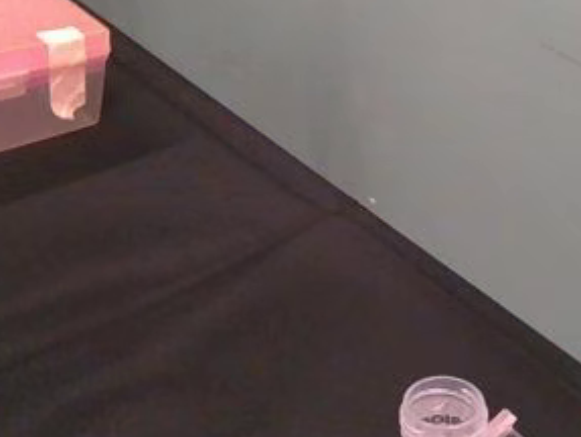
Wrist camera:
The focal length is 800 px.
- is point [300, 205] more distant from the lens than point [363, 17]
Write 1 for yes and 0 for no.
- 0
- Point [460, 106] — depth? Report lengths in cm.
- Around 77.6 centimeters.
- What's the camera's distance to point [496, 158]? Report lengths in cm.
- Around 77.1 centimeters.
